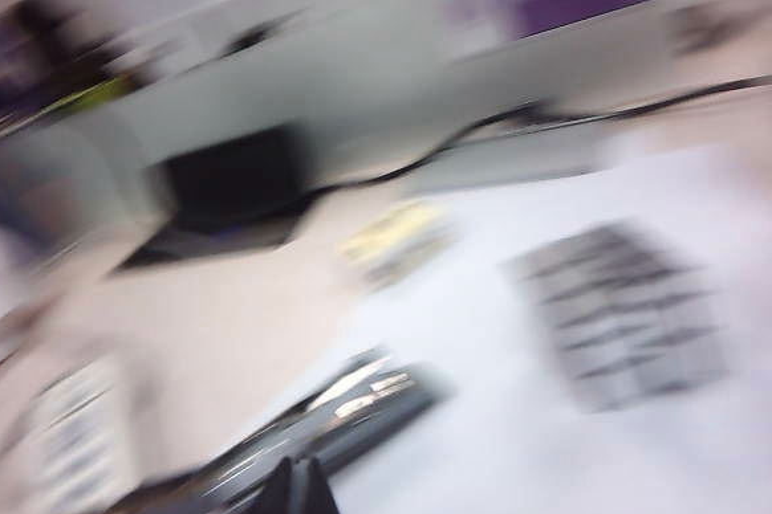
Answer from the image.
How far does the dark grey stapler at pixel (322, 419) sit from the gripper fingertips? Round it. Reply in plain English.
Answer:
It's 22 centimeters.
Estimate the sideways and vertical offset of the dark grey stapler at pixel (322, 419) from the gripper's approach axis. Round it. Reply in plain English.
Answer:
It's 1 centimeter to the left and 16 centimeters down.
